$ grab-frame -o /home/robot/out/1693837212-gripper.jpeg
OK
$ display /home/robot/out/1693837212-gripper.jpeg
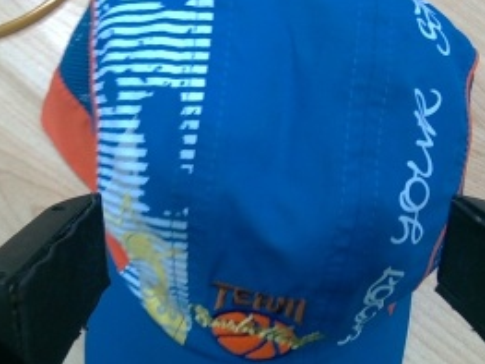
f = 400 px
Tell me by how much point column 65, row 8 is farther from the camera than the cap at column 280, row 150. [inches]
4.2in
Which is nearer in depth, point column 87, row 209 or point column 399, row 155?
point column 87, row 209
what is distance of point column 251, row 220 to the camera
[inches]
4.6in
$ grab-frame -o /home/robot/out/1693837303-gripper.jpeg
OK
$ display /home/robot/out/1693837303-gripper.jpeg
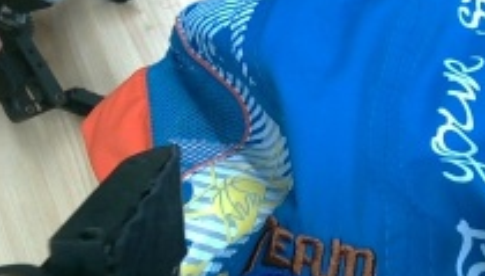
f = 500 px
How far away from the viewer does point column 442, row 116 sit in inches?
4.9in
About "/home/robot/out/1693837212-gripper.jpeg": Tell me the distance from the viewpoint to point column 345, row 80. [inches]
4.8in
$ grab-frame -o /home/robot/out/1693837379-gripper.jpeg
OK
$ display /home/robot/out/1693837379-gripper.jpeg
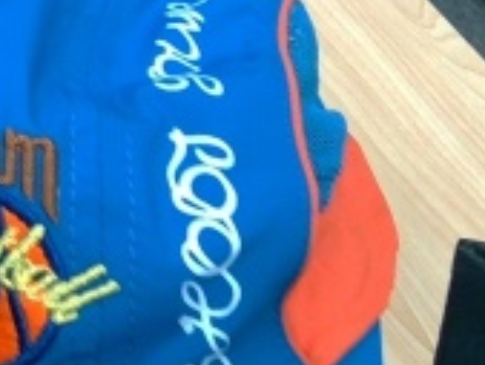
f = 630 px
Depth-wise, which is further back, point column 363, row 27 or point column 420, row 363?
point column 363, row 27
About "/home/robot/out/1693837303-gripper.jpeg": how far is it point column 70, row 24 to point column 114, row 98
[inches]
9.0in
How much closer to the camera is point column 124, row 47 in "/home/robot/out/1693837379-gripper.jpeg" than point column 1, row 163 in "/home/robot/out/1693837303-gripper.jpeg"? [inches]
9.3in
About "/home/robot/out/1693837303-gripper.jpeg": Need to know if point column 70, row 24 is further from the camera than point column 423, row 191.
yes
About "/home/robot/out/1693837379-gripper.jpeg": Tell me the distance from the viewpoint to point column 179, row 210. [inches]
4.3in
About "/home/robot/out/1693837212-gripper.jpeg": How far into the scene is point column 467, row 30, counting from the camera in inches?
9.5in
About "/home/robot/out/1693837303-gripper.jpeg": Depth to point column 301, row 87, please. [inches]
4.3in
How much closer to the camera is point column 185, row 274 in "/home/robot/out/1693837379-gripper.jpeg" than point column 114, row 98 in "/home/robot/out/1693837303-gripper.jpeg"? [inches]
4.1in
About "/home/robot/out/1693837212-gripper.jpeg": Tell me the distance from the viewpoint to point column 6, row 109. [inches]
8.3in
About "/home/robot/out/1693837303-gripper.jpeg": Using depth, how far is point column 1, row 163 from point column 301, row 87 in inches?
12.8in
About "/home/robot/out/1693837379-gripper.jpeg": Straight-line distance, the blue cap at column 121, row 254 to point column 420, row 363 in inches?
13.2in
